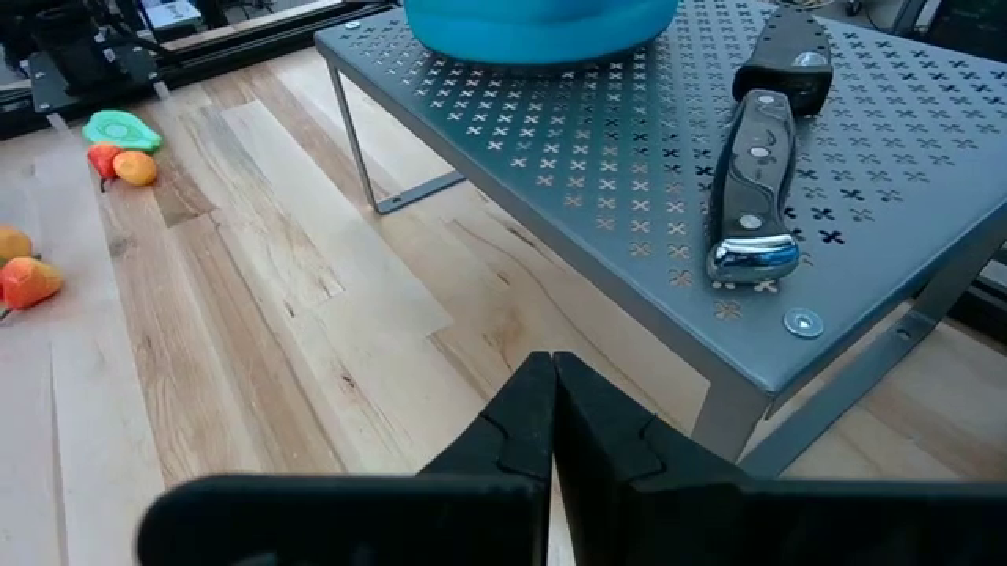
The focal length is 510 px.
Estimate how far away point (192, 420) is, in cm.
28.3
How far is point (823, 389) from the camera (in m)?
0.266
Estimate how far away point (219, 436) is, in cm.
27.4
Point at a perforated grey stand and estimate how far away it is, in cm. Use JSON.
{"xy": [586, 143], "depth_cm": 20.0}
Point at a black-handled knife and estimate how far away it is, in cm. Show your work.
Position in the image: (752, 257)
Endpoints: (715, 186), (789, 186)
Apparent size = 789 - 715 = 74 px
Actual size ≈ 2.1 cm
Distance from the camera = focal length * actual size / apparent size = 510 * 2.1 / 74 = 14.5 cm
